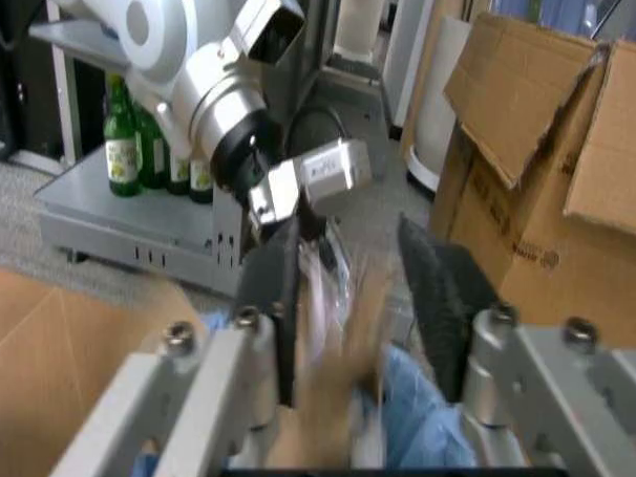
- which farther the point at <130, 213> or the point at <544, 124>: the point at <130, 213>
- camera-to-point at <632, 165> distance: 46.5 cm
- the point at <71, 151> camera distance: 87.1 cm
